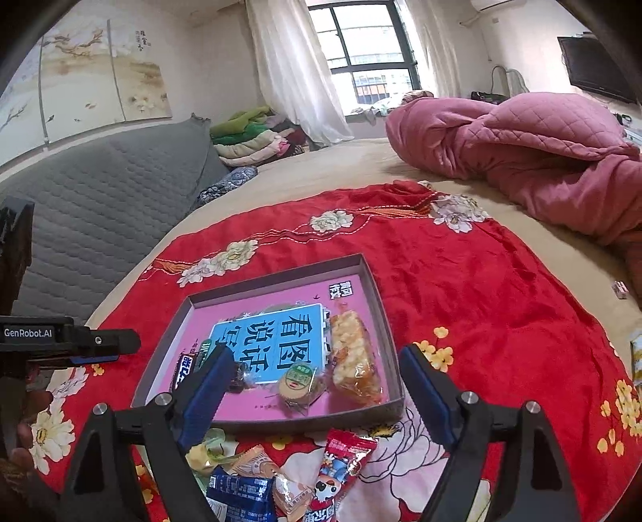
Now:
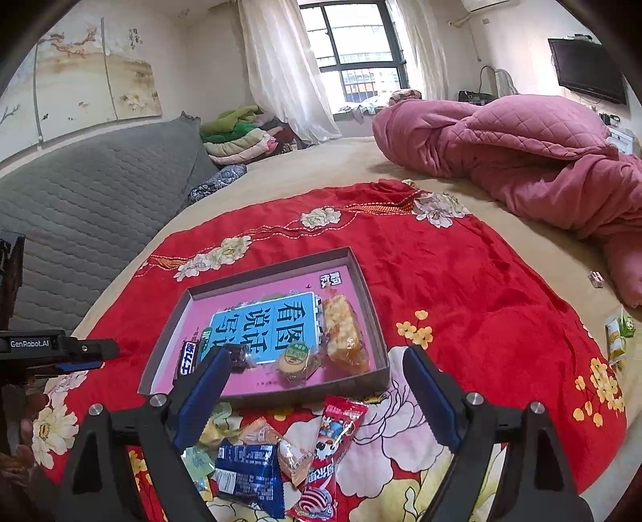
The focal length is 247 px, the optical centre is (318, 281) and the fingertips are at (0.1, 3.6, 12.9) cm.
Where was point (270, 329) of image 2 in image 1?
[272, 344]
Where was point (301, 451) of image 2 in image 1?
[299, 487]
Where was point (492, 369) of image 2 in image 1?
[517, 396]
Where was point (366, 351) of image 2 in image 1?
[378, 377]
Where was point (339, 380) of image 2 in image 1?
[346, 412]
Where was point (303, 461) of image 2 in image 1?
[301, 498]
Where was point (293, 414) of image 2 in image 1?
[293, 443]
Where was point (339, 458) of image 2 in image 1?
[341, 498]
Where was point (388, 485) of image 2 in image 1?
out of view
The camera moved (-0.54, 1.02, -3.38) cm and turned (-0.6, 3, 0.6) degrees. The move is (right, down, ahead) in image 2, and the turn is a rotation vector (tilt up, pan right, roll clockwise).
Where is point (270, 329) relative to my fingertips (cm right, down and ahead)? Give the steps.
Match in image 1: (272, 344)
Lens distortion: too large to triangulate
Depth ~ 31.8 cm
Right of the camera ~ -6.4 cm
Down from the camera ~ 6.4 cm
Offset = (right, down, depth) - fingertips = (-6.4, 6.4, 31.8) - (0.1, 3.6, 12.9) = (-6.5, 2.8, 18.9) cm
If I closed now, would that point be between the fingertips? no
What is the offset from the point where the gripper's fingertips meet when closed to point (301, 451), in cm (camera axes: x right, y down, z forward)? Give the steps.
Match in image 1: (299, 487)
Lens distortion: too large to triangulate
Depth ~ 17.2 cm
Right of the camera ~ -1.4 cm
Down from the camera ~ 14.4 cm
Offset = (right, down, depth) - fingertips = (-1.4, 14.4, 17.2) - (0.1, 3.6, 12.9) = (-1.5, 10.8, 4.3) cm
If I closed now, would that point be between the fingertips? no
